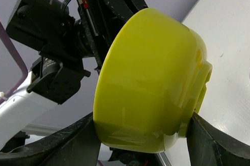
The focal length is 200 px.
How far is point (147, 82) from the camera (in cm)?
11.2
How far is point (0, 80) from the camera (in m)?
0.635
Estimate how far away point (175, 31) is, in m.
0.121
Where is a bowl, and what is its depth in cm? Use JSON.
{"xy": [147, 80], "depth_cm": 11.2}
